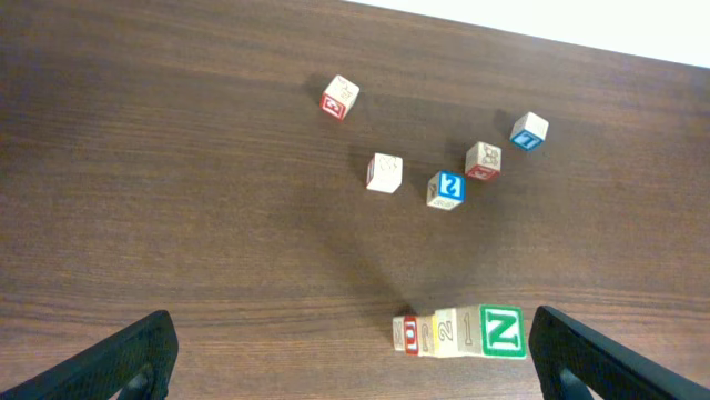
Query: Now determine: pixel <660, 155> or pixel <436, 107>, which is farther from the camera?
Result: pixel <660, 155>
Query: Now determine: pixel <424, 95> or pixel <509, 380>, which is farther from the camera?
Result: pixel <424, 95>
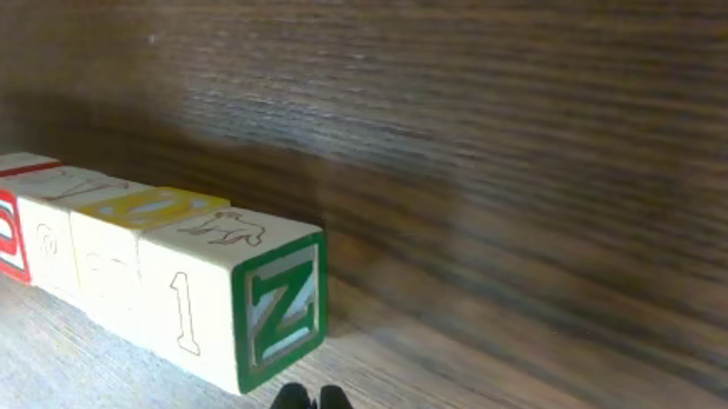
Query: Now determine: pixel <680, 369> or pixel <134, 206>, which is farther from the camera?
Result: pixel <134, 206>
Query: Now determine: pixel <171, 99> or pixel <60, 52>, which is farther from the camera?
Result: pixel <60, 52>
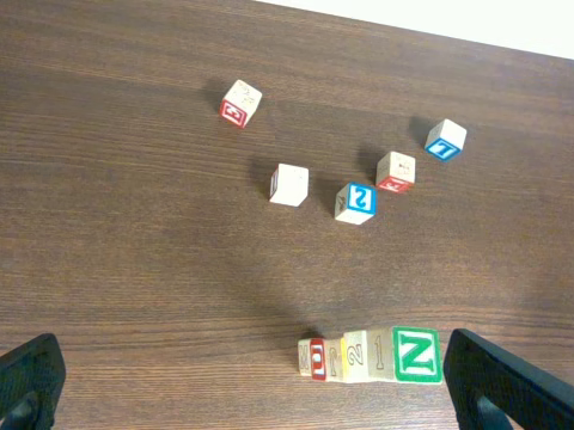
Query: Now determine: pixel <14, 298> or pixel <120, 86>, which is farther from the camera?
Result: pixel <120, 86>
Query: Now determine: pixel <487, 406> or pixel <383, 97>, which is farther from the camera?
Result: pixel <383, 97>
